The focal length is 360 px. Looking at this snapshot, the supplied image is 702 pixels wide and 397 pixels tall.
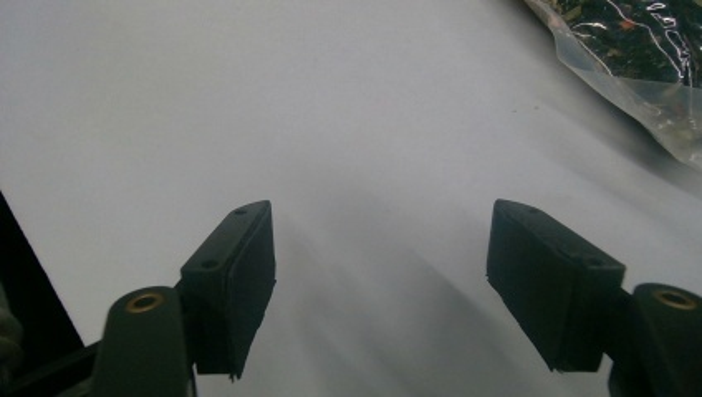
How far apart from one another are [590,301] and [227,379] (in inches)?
3.61

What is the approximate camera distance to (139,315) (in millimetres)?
61

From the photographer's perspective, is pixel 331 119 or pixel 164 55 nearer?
pixel 331 119

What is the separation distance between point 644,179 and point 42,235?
0.758 feet

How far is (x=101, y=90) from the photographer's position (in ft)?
0.572

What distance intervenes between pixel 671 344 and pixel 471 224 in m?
0.079

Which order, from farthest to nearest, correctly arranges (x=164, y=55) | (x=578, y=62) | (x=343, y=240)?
(x=164, y=55) → (x=578, y=62) → (x=343, y=240)

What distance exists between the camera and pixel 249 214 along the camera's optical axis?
90 millimetres

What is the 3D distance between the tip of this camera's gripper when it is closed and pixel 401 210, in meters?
0.025

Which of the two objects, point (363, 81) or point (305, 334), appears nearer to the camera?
point (305, 334)

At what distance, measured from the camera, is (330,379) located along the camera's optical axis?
10.4cm

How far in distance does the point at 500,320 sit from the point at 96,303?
0.131m

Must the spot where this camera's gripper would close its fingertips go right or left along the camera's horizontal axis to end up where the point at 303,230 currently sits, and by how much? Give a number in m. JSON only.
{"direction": "left", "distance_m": 0.026}

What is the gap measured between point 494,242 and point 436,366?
0.041 metres

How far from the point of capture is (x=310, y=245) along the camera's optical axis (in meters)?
0.128

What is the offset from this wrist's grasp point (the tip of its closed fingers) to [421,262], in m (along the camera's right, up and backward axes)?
(0.016, -0.013, -0.011)

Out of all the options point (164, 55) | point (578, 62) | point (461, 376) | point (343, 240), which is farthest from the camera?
point (164, 55)

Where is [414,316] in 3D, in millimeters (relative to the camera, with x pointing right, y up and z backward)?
(21, -37, -113)

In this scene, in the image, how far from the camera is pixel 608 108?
160 millimetres

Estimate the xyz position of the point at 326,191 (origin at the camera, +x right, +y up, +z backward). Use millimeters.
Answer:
(-9, 3, -140)

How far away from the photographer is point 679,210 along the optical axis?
0.131 metres

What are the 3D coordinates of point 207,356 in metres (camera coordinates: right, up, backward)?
(-0.027, -0.030, -0.069)

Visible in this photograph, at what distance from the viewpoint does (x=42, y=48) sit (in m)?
0.193

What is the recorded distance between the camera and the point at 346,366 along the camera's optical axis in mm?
106

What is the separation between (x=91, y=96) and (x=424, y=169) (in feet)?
0.530

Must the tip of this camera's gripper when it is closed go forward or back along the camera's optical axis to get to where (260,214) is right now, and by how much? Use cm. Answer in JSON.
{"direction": "back", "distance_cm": 2.1}
